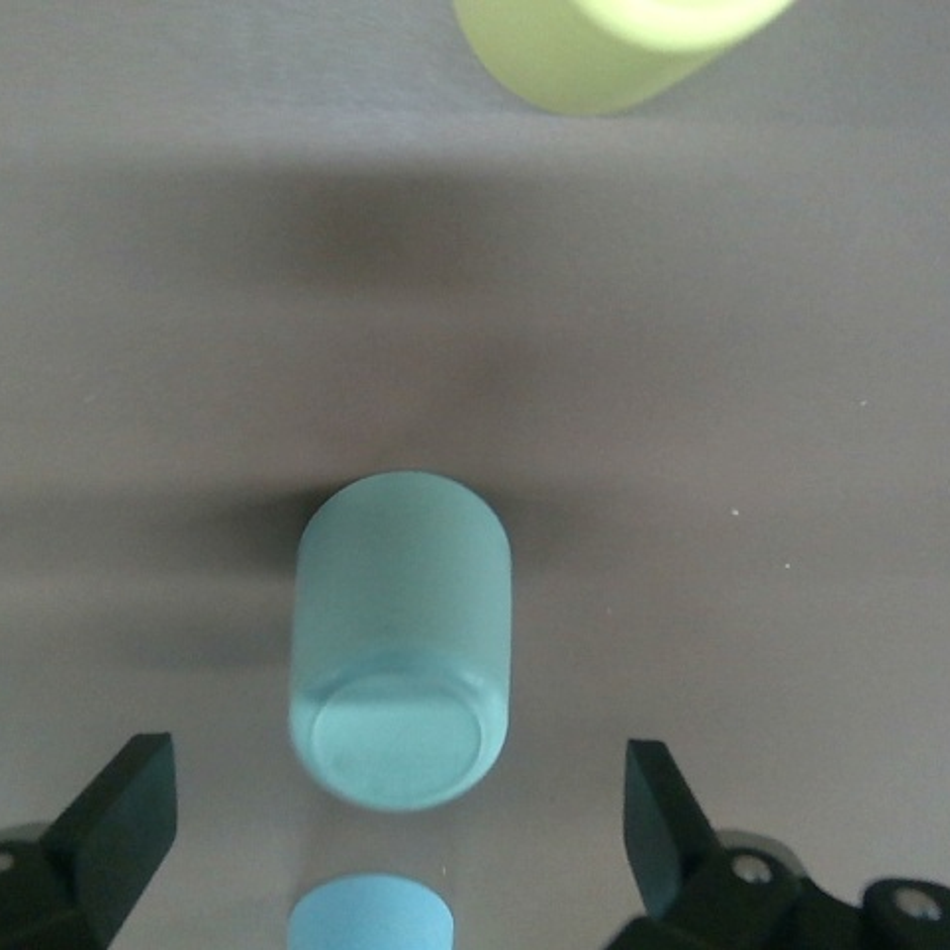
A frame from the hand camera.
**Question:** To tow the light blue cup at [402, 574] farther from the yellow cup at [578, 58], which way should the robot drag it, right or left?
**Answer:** left

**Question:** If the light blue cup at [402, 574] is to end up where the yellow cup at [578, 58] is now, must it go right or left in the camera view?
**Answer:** right

